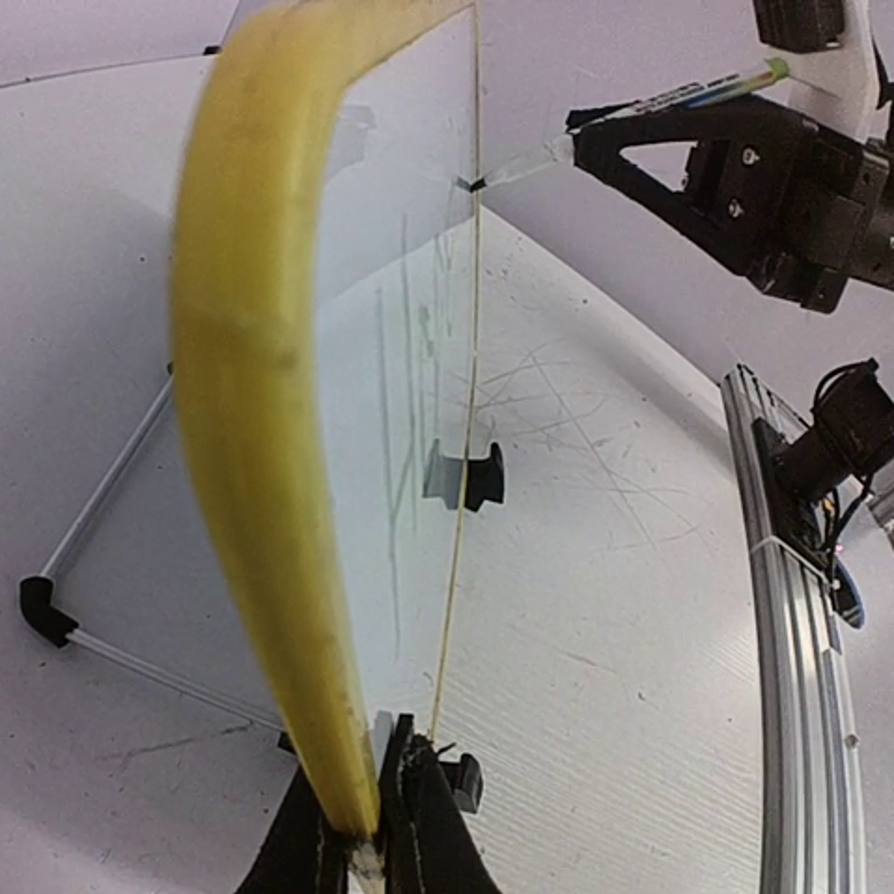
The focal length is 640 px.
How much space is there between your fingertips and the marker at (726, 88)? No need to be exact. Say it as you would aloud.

Nine inches.

